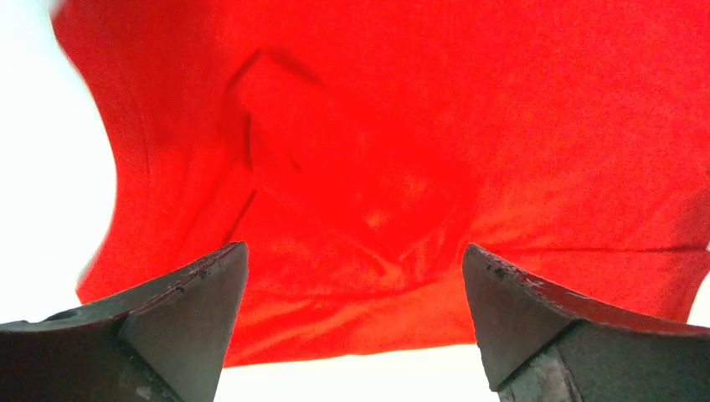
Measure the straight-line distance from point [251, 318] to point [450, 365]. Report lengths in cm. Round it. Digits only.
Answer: 21
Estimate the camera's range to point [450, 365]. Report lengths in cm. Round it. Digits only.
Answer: 35
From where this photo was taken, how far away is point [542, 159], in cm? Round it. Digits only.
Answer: 29
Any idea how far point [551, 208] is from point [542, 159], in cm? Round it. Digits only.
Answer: 5
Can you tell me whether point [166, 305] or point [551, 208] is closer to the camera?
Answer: point [166, 305]
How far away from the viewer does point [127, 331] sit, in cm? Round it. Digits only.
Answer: 7
